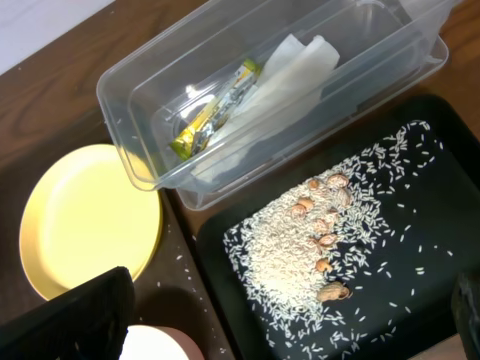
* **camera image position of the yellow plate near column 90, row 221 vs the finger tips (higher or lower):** Higher
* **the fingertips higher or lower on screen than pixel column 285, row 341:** Higher
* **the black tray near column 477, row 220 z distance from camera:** 29.7 centimeters
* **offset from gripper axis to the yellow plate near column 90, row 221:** 23.8 centimeters left and 13.5 centimeters down
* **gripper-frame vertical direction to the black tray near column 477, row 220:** Down
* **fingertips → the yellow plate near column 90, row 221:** 37.4 centimeters
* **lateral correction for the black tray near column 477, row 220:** Right
